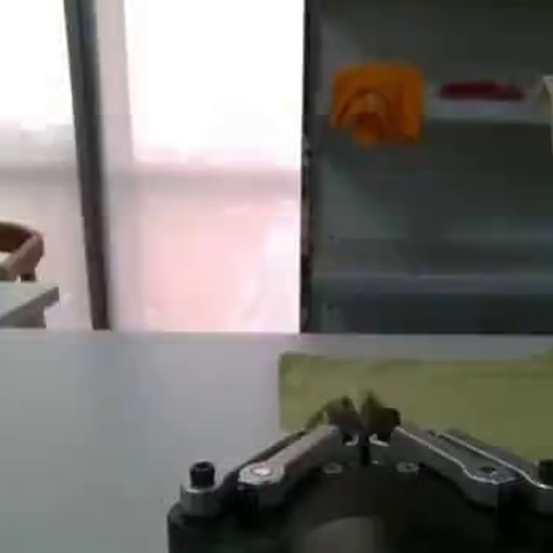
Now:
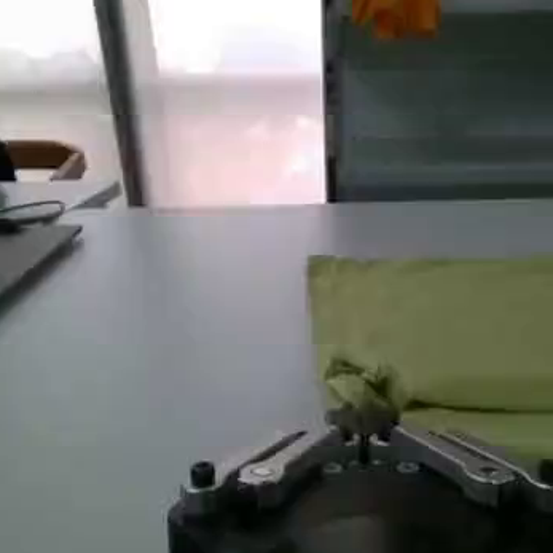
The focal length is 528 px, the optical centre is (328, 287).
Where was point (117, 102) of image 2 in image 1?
[86, 186]
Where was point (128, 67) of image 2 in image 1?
[102, 153]
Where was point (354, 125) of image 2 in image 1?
[333, 223]
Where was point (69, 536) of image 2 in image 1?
out of view
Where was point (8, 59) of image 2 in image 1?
out of view
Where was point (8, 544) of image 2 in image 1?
out of view
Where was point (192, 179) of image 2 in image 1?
[160, 268]
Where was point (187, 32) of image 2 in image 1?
[165, 122]
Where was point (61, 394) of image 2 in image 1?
out of view
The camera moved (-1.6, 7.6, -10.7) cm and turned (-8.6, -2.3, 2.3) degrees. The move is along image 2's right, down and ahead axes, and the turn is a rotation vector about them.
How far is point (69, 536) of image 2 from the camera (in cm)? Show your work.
Match in image 1: out of view, so can't triangulate
Depth ≈ 20.9 cm
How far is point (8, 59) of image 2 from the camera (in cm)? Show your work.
Match in image 1: out of view, so can't triangulate
Depth ≈ 173.2 cm
